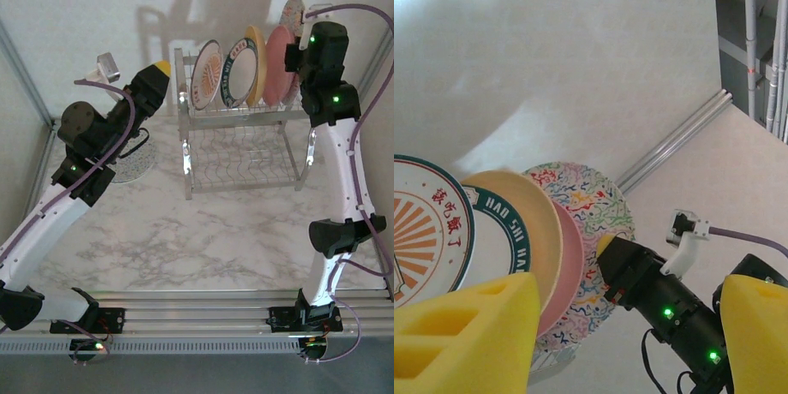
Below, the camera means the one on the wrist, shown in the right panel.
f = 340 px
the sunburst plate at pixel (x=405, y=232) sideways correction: Left: 19.0 cm
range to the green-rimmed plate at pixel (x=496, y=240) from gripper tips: 30.4 cm
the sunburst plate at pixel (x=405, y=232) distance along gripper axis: 15.2 cm
